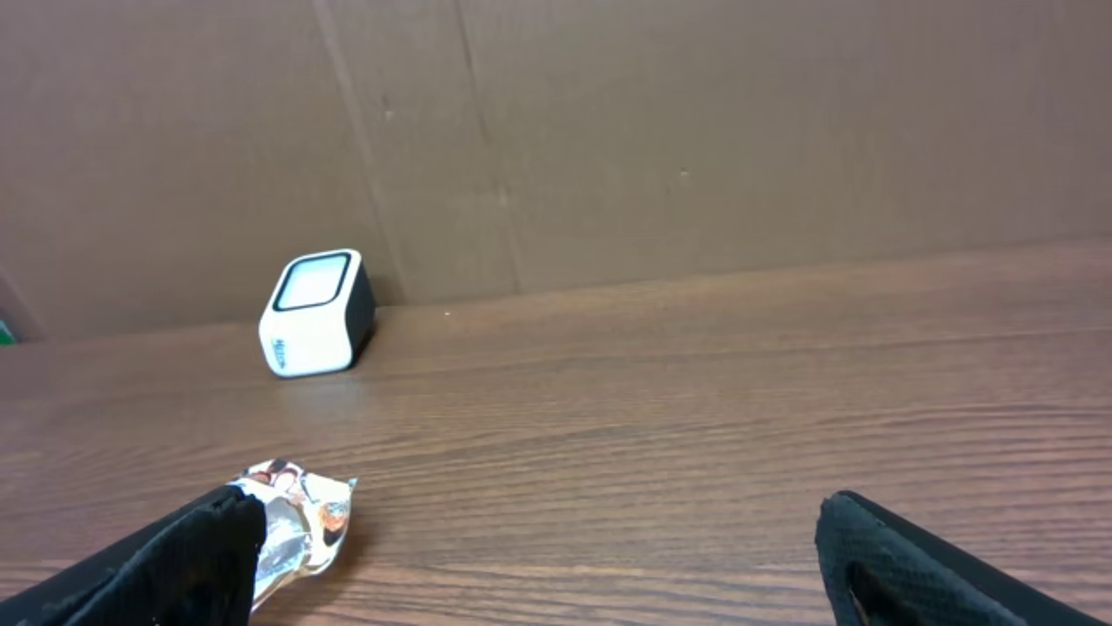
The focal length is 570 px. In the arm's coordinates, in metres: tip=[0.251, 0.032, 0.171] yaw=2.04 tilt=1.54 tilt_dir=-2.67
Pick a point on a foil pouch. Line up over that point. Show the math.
Foil pouch: at (306, 498)
Going straight down, the gripper lands: below the image
Error right in the image ≈ -0.184 m
Error up in the image ≈ 0.193 m
Image right, in the arm's axes = (cos(yaw), sin(yaw)) = (cos(2.04), sin(2.04)) = (-0.452, 0.892)
Image up, in the arm's axes = (-sin(yaw), cos(yaw)) = (-0.892, -0.452)
Move = error right * image right + error up * image up = -0.184 * (-0.452, 0.892) + 0.193 * (-0.892, -0.452) = (-0.089, -0.251) m
Goal = tip + move = (0.251, 0.032) + (-0.089, -0.251) = (0.162, -0.219) m
Length of the move = sqrt((-0.089)^2 + (-0.251)^2) = 0.266 m
Lined up before the move (within 0.02 m)? 0.266 >= 0.02, so no
